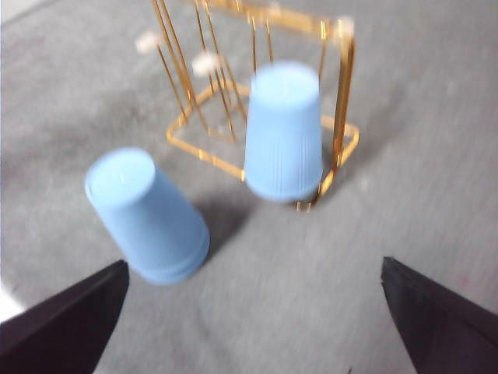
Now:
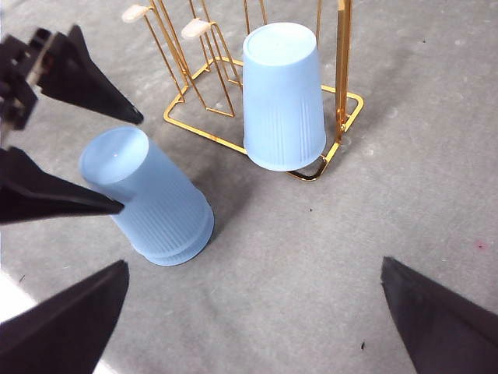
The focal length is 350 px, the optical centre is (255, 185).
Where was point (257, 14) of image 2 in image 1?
[263, 47]
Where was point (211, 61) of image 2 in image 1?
[216, 87]
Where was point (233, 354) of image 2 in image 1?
out of view
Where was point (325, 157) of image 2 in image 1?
[320, 187]
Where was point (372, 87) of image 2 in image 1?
[368, 122]
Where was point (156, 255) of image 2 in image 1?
[151, 272]
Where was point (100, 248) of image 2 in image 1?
[96, 261]
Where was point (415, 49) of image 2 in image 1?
[409, 89]
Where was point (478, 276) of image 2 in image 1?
hidden
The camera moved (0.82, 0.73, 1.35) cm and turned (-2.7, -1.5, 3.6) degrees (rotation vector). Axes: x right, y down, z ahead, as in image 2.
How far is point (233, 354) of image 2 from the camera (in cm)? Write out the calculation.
Match in image 1: out of view, so can't triangulate
Estimated depth ≈ 29.4 cm
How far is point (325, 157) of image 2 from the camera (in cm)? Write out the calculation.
Match in image 1: (320, 187)
Lens distortion: small
Without the rotation = (320, 187) rotated by (2.7, 1.5, -3.6) degrees = (329, 166)
Parallax in y = 166 − 157 = 9 px, too small to triangulate
Estimated depth ≈ 37.8 cm
